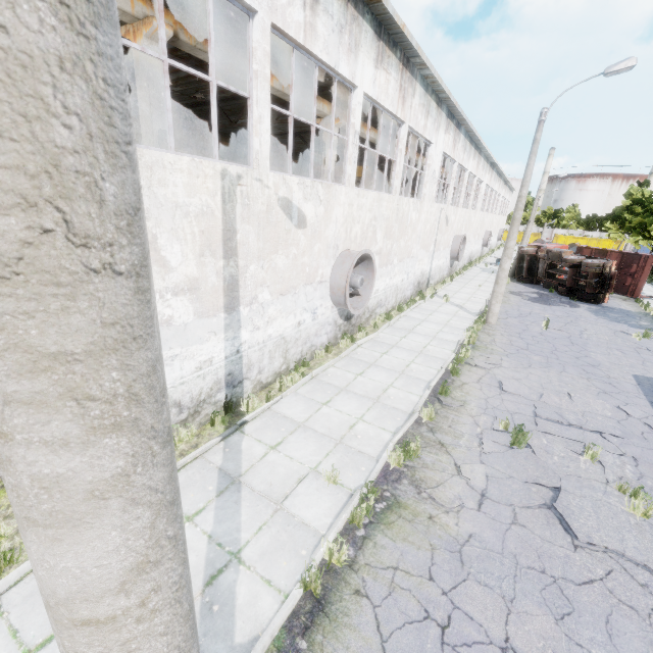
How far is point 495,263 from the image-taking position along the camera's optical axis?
36.4m

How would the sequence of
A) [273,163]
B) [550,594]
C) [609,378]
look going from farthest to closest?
[273,163] > [609,378] > [550,594]

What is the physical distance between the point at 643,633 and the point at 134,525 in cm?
646

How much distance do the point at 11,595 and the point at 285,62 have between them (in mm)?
16588

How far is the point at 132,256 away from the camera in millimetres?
741

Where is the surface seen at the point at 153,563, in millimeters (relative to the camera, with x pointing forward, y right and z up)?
(964, -511, -701)

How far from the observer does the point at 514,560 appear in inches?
192

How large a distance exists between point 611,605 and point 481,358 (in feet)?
26.4

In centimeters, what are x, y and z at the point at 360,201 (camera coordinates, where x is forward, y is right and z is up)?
(1102, 115, 422)

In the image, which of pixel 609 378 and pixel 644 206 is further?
pixel 644 206

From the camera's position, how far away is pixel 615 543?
5172 mm

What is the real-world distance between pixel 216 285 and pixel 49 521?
6.21 meters

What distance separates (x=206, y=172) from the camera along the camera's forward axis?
5855 millimetres

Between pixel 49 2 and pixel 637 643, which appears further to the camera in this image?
pixel 637 643

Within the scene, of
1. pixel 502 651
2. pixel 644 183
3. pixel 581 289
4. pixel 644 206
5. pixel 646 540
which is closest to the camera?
pixel 502 651

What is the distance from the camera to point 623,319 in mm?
18203

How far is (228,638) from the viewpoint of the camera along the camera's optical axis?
149 inches

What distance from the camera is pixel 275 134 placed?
86.2 feet

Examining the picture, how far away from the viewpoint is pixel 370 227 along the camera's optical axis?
12.2 m

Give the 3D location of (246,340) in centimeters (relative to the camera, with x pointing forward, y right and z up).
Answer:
(780, -191, -33)

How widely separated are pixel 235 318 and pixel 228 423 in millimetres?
2385

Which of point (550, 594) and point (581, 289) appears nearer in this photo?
point (550, 594)

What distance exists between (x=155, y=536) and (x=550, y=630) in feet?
18.2
